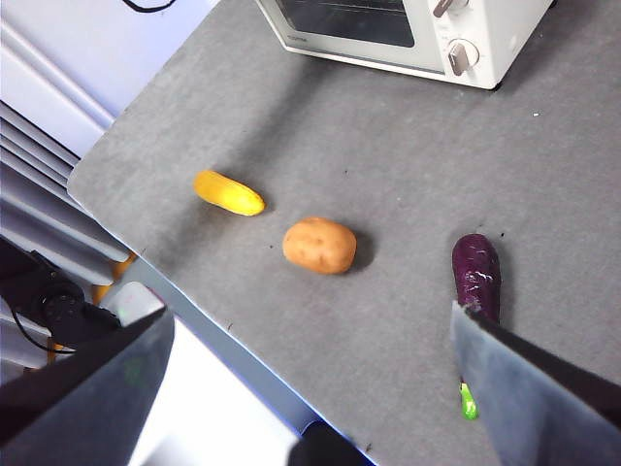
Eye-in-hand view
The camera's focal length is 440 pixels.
Query: If the image is given a quarter turn counterclockwise, would the potato end up above or below the eggplant?
Result: Below.
Query: Would the horizontal pixel coordinate of the centre be smaller than that of the eggplant?
Result: Yes.
